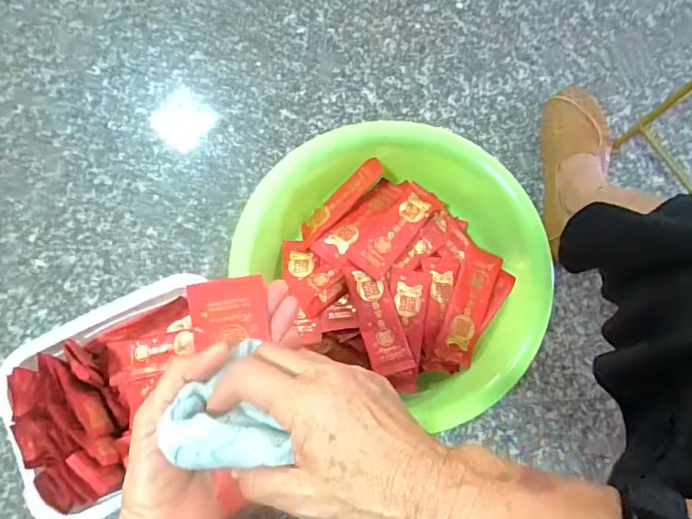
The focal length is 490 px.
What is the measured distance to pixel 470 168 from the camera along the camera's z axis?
1.856 feet

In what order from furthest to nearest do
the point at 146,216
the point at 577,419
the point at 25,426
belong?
the point at 146,216 → the point at 577,419 → the point at 25,426

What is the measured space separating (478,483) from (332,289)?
1.140 ft

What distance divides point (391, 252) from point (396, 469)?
35.7 centimetres

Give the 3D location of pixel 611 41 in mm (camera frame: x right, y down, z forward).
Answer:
(361, -296, 671)

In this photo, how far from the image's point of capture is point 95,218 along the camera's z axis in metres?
0.649

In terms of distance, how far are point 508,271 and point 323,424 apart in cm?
39.5

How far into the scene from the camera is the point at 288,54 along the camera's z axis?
685mm

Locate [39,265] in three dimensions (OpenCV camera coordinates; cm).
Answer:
(-39.7, 0.8, 64.0)

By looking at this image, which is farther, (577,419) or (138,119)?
(138,119)

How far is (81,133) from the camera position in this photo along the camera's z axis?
0.671 metres

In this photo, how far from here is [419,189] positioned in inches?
23.59

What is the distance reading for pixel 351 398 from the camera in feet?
0.809

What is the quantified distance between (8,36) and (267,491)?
2.480ft

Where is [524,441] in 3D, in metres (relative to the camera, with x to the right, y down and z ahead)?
(0.212, 0.216, 0.586)

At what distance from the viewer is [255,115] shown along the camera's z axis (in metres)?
0.671

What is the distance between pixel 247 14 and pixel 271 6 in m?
0.037

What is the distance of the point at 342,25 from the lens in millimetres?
690

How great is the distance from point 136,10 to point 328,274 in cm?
48.2

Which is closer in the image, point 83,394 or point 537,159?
point 83,394

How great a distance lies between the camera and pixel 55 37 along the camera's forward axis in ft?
2.268

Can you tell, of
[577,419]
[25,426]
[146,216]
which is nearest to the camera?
[25,426]

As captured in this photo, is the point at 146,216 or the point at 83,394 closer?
the point at 83,394
